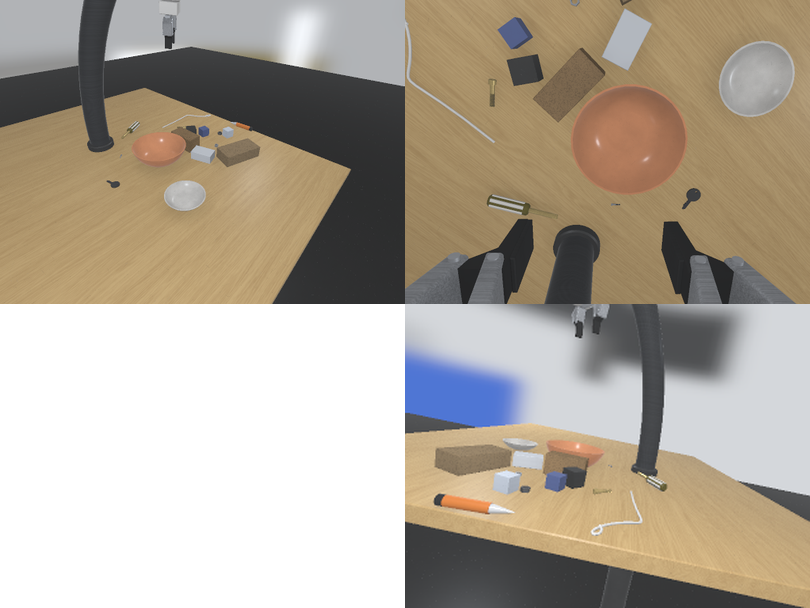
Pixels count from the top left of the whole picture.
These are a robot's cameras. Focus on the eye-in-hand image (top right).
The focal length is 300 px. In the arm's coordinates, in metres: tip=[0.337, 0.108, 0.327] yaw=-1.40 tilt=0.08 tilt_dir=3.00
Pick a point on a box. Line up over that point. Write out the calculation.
Box: at (569, 85)
Going straight down, the gripper lands at: (606, 103)
Gap right in the image: about -0.052 m
Gap up in the image: about 0.031 m
Image right, in the arm's axes = (cos(yaw), sin(yaw)) = (cos(-1.40), sin(-1.40)) = (0.170, -0.985)
Image up, in the arm's axes = (-sin(yaw), cos(yaw)) = (0.985, 0.170)
Move = gap right * image right + gap up * image up = -0.052 * (0.170, -0.985) + 0.031 * (0.985, 0.170) = (0.022, 0.056) m
Goal = tip + move = (0.337, 0.108) + (0.022, 0.056) = (0.359, 0.164) m
Distance to move = sqrt(0.022^2 + 0.056^2) = 0.060 m
Lined up to begin with (within 0.02 m)? 0.060 >= 0.02, so no
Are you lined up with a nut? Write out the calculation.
Nut: at (575, 4)
Going straight down, the gripper lands at: (606, 103)
Gap right in the image: about -0.049 m
Gap up in the image: about 0.139 m
Image right, in the arm's axes = (cos(yaw), sin(yaw)) = (cos(-1.40), sin(-1.40)) = (0.170, -0.985)
Image up, in the arm's axes = (-sin(yaw), cos(yaw)) = (0.985, 0.170)
Move = gap right * image right + gap up * image up = -0.049 * (0.170, -0.985) + 0.139 * (0.985, 0.170) = (0.129, 0.072) m
Goal = tip + move = (0.337, 0.108) + (0.129, 0.072) = (0.466, 0.180) m
Distance to move = sqrt(0.129^2 + 0.072^2) = 0.148 m
Lined up (within 0.02 m)? 0.148 >= 0.02, so no
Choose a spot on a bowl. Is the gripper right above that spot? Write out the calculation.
Bowl: at (629, 139)
Going straight down, the gripper lands at: (606, 103)
Gap right in the image: about 0.040 m
Gap up in the image: about -0.064 m
Image right, in the arm's axes = (cos(yaw), sin(yaw)) = (cos(-1.40), sin(-1.40)) = (0.170, -0.985)
Image up, in the arm's axes = (-sin(yaw), cos(yaw)) = (0.985, 0.170)
Move = gap right * image right + gap up * image up = 0.040 * (0.170, -0.985) + (-0.064) * (0.985, 0.170) = (-0.056, -0.050) m
Goal = tip + move = (0.337, 0.108) + (-0.056, -0.050) = (0.281, 0.058) m
Distance to move = sqrt((-0.056)^2 + (-0.050)^2) = 0.075 m
Lined up (within 0.02 m)? 0.075 >= 0.02, so no
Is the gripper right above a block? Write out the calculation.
Block: at (515, 33)
Going straight down, the gripper lands at: (606, 103)
Gap right in the image: about -0.131 m
Gap up in the image: about 0.099 m
Image right, in the arm's axes = (cos(yaw), sin(yaw)) = (cos(-1.40), sin(-1.40)) = (0.170, -0.985)
Image up, in the arm's axes = (-sin(yaw), cos(yaw)) = (0.985, 0.170)
Move = gap right * image right + gap up * image up = -0.131 * (0.170, -0.985) + 0.099 * (0.985, 0.170) = (0.075, 0.146) m
Goal = tip + move = (0.337, 0.108) + (0.075, 0.146) = (0.412, 0.254) m
Distance to move = sqrt(0.075^2 + 0.146^2) = 0.164 m
Lined up (within 0.02 m)? 0.164 >= 0.02, so no
